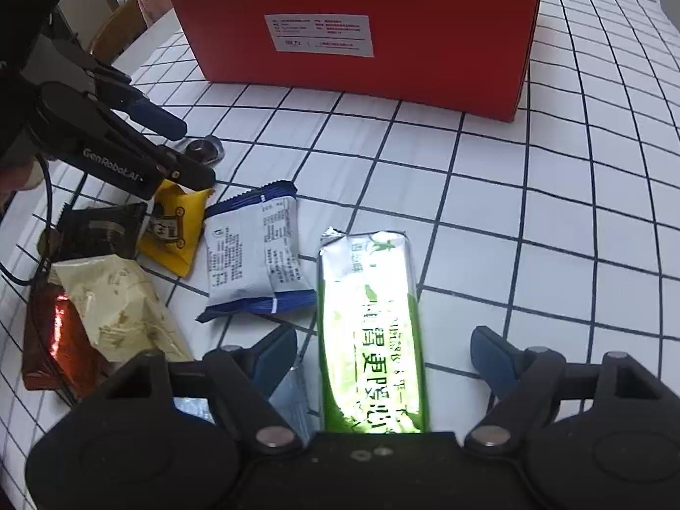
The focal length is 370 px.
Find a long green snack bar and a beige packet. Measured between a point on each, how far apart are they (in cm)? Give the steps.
Long green snack bar: pixel (370, 333), depth ≈ 15.6 cm
Beige packet: pixel (117, 304), depth ≈ 13.8 cm
Gap in the image plane ≈ 12.2 cm
Depth gap = 15.6 − 13.8 = 1.8 cm
Straight-line distance = √(gap in the image plane² + depth gap²) = √(12.2² + 1.8²) = 12.3 cm
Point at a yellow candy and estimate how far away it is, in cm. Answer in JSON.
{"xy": [171, 226], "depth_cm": 19.5}
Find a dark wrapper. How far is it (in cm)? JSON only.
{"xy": [98, 231], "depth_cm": 19.3}
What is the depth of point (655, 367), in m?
0.151
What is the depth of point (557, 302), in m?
0.176
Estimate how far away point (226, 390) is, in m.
0.070
